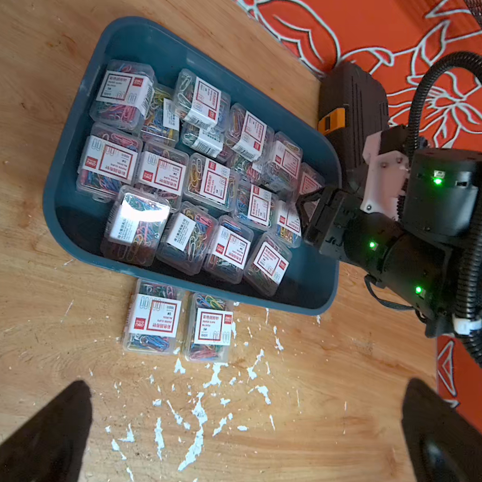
how far should the hand go to the side and up or down to be in front of the tray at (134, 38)
Answer:
left 12.0 centimetres, up 10.0 centimetres
